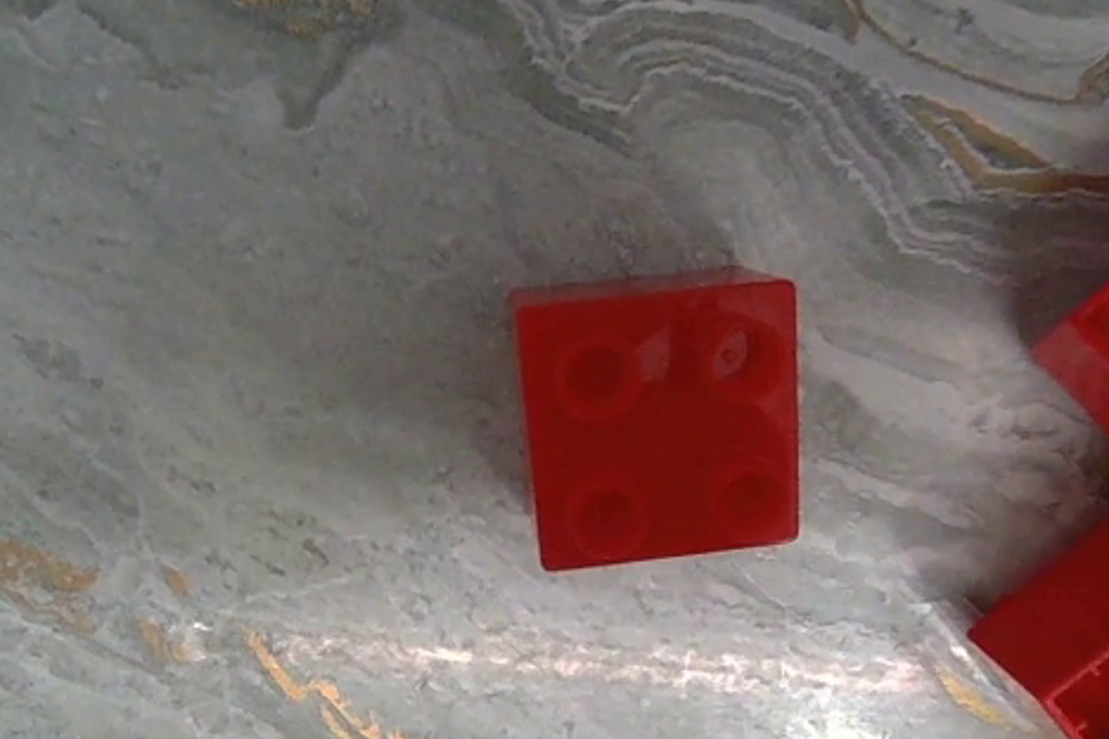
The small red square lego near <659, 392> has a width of 3.1 centimetres.
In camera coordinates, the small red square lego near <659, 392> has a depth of 10.4 centimetres.
